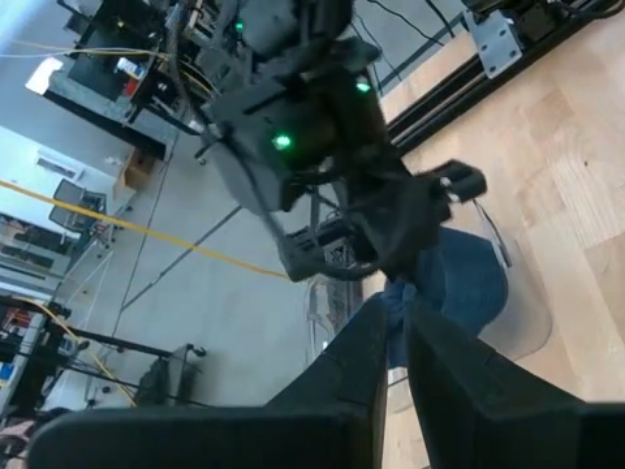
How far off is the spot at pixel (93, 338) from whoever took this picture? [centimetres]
Looks like 270 cm.

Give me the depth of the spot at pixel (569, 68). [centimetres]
48 cm.

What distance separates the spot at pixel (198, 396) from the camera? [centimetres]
About 275 cm from the camera.

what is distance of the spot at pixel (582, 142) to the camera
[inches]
It's roughly 17 in from the lens.

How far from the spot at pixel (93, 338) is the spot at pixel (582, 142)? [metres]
Roughly 2.89 m in a straight line.

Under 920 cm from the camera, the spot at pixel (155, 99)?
yes

